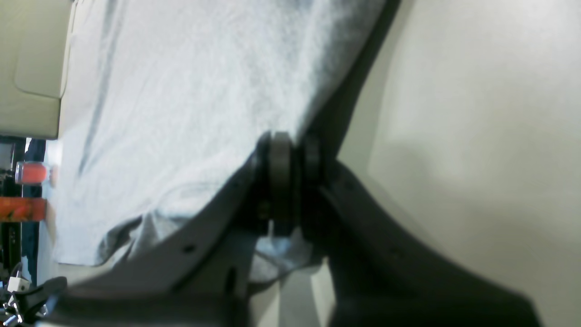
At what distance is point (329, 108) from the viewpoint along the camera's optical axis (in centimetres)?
12.0

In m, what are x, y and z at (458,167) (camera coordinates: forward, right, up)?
(0.098, 0.066, -0.001)

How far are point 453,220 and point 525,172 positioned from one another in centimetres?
2.9

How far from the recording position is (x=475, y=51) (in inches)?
3.83

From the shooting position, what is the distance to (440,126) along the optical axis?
0.338 ft

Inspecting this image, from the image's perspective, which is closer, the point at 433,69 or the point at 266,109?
the point at 433,69

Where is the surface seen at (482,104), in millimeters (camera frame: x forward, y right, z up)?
(95, 73, 23)

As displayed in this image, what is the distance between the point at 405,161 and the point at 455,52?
0.159 feet

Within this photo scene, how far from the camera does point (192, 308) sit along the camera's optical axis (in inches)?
1.55

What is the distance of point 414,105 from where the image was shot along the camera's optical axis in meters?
0.110

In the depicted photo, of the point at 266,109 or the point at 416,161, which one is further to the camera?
the point at 266,109

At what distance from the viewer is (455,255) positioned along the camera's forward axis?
0.319 ft

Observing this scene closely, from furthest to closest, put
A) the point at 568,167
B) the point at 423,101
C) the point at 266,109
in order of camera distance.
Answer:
the point at 266,109 → the point at 423,101 → the point at 568,167

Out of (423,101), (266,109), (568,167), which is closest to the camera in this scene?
(568,167)

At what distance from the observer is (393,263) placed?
2.19 inches

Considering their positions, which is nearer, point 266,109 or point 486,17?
point 486,17

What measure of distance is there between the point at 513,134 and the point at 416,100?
0.037 metres

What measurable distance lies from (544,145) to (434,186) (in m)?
0.037

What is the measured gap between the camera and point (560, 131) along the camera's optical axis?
0.081 metres

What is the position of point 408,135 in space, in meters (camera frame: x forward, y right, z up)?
(0.111, 0.052, 0.013)

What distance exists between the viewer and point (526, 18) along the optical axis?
0.088 metres

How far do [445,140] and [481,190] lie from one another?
2.3 centimetres
